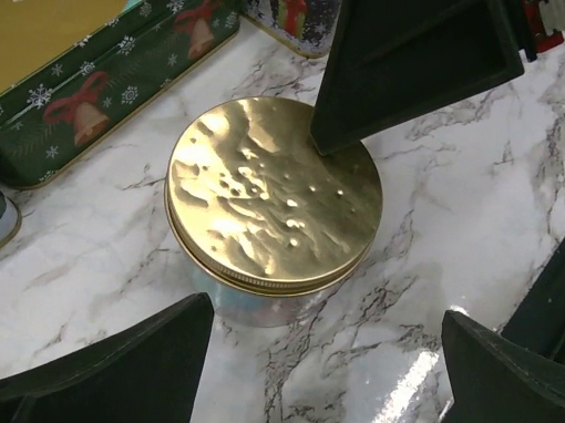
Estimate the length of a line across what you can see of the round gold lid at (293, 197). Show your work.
Physical size: about 8.1 cm
Edge pixels: (182, 246), (373, 162)
Apparent size = sqrt((373 - 182)^2 + (246 - 162)^2) = 209 px
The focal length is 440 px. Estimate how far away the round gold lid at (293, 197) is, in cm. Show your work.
Distance from the camera = focal length * physical size / apparent size = 440 * 8.1 / 209 = 17.1 cm
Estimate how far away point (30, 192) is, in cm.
20.9
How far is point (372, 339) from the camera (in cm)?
22.0
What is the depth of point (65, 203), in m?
0.211
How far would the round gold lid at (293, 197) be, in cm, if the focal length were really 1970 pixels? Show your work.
Distance from the camera = focal length * physical size / apparent size = 1970 * 8.1 / 209 = 76.3 cm
